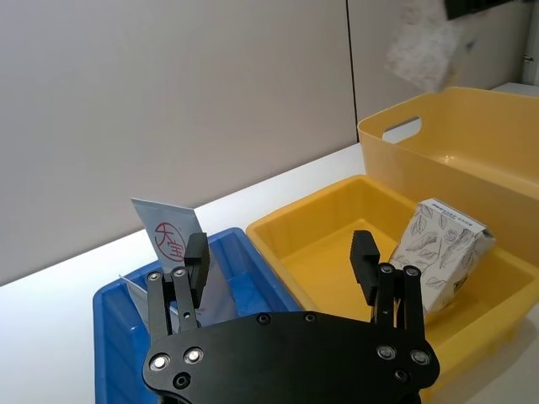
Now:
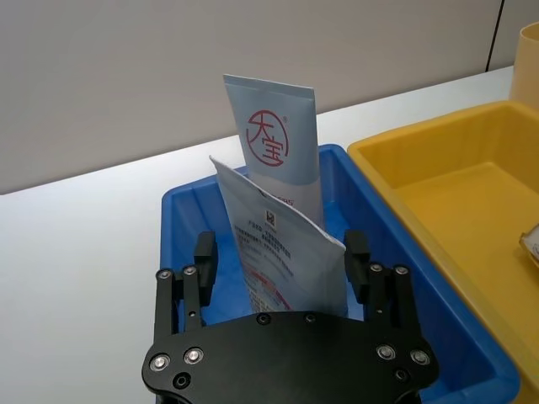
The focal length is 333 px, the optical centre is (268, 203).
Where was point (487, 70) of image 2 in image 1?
[359, 141]
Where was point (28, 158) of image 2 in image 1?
out of view
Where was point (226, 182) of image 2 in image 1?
[133, 290]
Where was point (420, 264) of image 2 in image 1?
hidden
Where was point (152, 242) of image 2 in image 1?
[87, 338]
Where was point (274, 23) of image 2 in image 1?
[180, 130]
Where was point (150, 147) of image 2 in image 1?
[79, 246]
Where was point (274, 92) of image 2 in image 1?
[168, 211]
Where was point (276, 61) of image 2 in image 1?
[186, 159]
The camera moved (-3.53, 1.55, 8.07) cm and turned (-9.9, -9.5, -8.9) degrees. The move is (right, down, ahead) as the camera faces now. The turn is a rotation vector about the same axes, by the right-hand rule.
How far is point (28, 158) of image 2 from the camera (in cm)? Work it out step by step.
Same point in image 1: out of view, so can't triangulate
Depth by eye: about 44.8 cm
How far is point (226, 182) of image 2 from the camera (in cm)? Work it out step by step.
Same point in image 1: (133, 290)
Lens distortion: small
Without the rotation = (133, 290) rotated by (9.9, 9.5, 8.9) degrees = (190, 212)
Parallax in x = 190 - 226 = -36 px
Pixels from centre = 190 - 268 = -78 px
Depth = (focal length * move right - pixels from centre * move ahead) / parallax = (333 * (-3.53) - (-78) * 8.07) / (-36) = (-1175.49 - (-629.46)) / (-36) = -546.03 / (-36) = 15.2 cm
